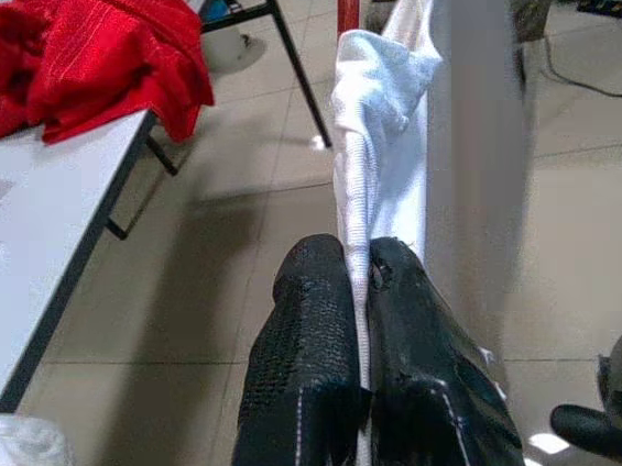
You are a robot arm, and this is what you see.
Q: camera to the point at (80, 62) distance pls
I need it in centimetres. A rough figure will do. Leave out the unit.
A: 49
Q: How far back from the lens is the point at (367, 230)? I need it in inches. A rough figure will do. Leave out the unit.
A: 3
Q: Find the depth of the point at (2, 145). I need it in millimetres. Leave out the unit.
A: 564
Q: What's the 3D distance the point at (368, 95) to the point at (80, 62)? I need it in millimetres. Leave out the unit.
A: 511
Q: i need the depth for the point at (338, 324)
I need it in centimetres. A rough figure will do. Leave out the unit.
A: 6
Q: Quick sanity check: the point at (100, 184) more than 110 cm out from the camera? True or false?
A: False
